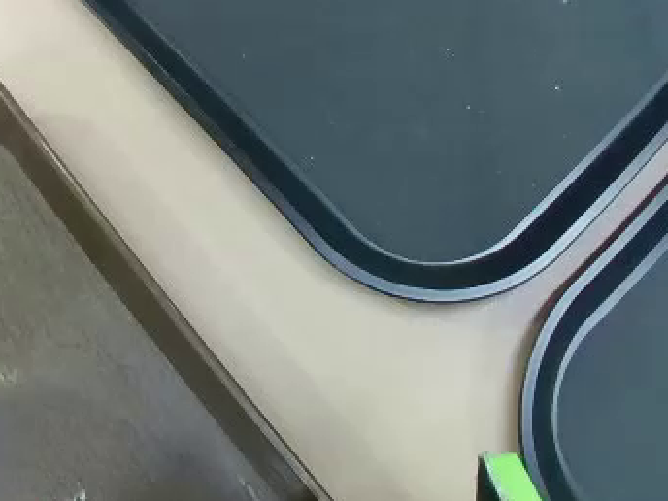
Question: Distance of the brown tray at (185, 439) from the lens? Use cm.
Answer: 23.8 cm

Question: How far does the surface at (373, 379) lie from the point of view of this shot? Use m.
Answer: 0.243 m

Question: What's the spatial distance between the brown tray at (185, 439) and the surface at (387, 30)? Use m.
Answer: 0.171 m

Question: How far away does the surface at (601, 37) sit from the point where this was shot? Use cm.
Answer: 25.9 cm

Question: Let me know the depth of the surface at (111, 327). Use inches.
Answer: 9.7 in

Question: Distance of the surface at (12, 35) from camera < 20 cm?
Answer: no

